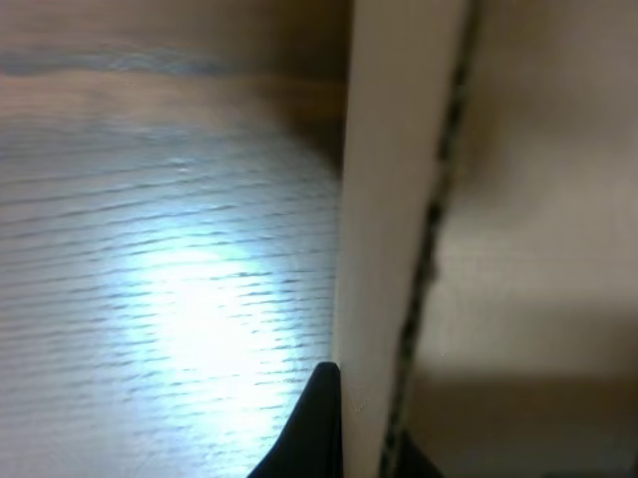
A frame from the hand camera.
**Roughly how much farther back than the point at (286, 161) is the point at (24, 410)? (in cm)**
2.9

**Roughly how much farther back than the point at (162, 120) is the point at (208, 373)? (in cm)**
3.4

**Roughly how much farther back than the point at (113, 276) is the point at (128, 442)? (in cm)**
2.7

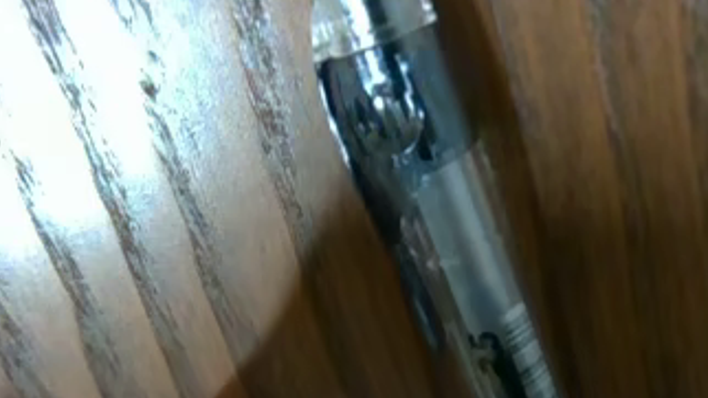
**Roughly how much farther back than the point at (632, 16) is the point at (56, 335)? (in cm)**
2.4

